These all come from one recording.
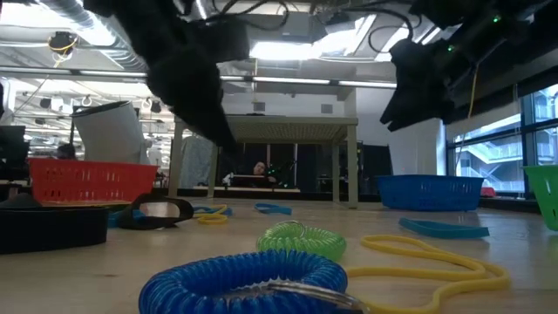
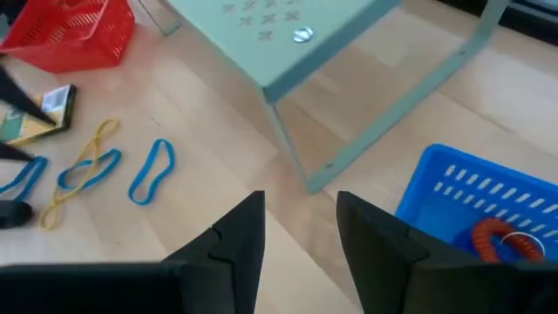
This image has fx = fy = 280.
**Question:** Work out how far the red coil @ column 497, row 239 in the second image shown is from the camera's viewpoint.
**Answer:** 19.4 cm

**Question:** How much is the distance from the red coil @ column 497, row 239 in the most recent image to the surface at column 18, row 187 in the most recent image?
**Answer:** 47.9 cm

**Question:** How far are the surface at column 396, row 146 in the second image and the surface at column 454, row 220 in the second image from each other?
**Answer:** 7.4 cm

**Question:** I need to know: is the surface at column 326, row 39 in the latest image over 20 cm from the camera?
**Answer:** nope

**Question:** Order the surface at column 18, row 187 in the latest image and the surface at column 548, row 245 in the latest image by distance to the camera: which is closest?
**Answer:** the surface at column 548, row 245 in the latest image

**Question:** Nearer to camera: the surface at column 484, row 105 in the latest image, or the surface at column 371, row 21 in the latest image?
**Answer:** the surface at column 371, row 21 in the latest image

